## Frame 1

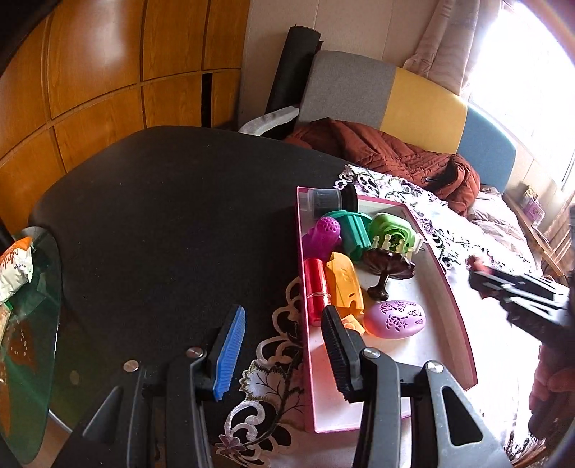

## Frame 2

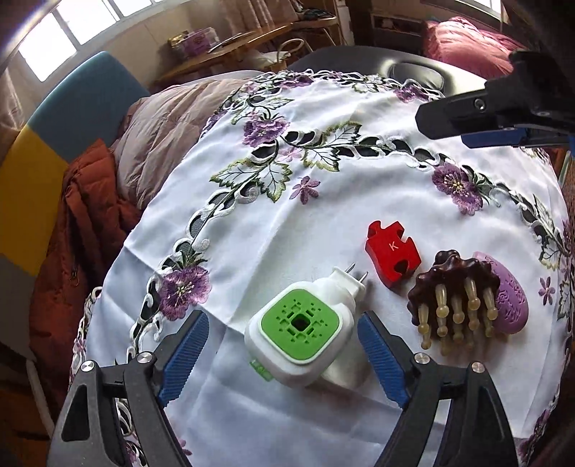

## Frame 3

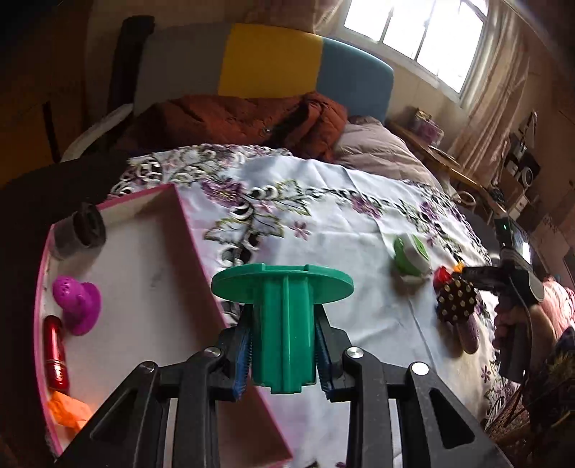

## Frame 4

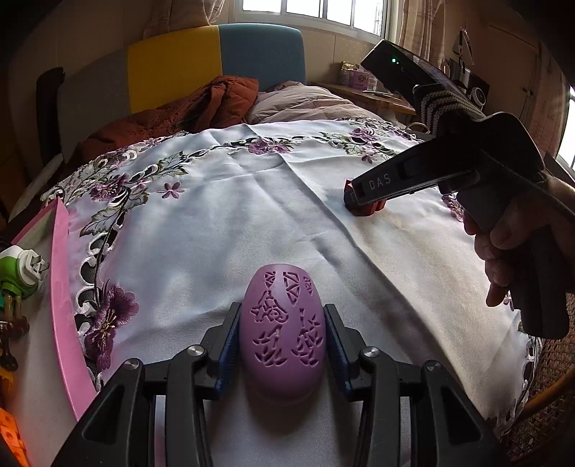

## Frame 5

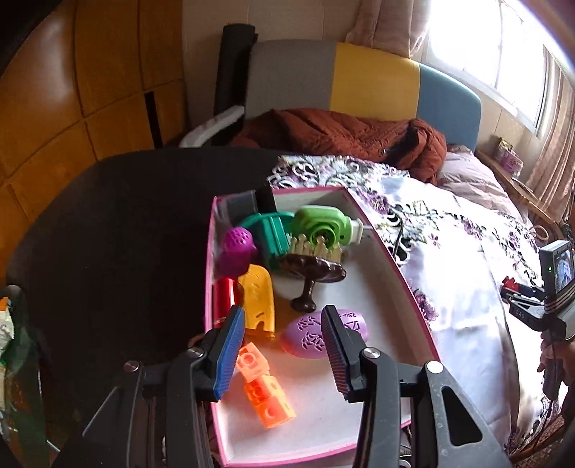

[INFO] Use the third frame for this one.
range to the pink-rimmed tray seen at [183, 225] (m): 0.217
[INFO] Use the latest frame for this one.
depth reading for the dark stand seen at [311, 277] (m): 0.187
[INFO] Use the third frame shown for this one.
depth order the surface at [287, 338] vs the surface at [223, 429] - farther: surface at [223, 429]
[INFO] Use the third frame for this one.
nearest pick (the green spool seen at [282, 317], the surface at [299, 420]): green spool seen at [282, 317]
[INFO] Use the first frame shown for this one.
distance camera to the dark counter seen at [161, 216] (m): 0.286
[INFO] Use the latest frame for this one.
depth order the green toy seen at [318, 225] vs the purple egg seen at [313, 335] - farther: green toy
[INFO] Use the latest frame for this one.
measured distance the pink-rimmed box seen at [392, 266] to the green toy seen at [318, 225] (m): 0.092
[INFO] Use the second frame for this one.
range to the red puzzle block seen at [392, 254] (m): 0.140
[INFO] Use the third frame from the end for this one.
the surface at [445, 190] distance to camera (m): 0.908
